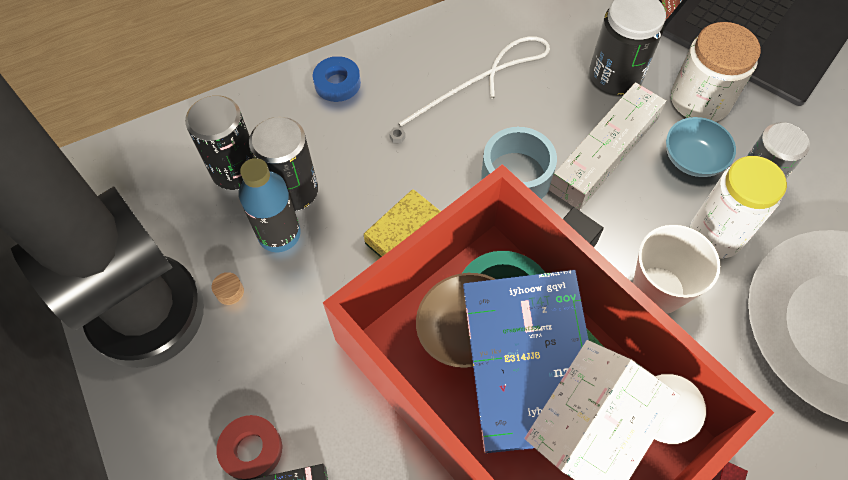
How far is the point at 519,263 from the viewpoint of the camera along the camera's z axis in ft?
2.829

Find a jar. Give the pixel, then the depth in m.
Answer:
[740,204], 0.815 m

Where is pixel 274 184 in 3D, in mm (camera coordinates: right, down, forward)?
(-169, -63, 829)

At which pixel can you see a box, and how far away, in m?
[601,416], 0.641 m

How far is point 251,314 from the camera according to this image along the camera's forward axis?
89.0 cm

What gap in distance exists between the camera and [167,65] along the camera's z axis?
1901 mm

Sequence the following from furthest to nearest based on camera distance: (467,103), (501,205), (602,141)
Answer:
1. (467,103)
2. (602,141)
3. (501,205)

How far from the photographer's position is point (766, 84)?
1031mm

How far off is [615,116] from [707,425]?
40.5cm

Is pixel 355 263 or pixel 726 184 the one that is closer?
pixel 726 184

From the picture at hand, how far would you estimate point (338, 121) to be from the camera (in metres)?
1.020

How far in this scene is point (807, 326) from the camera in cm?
87.4

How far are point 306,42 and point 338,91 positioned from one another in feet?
3.232

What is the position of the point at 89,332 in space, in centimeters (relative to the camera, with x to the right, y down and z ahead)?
(-38.4, 10.6, 84.4)

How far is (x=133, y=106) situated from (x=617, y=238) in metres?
1.373

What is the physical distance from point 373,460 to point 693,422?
33.9cm

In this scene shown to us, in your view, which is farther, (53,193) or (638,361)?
(638,361)

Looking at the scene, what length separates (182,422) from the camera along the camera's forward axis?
0.831 metres

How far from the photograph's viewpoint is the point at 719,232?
86.7cm
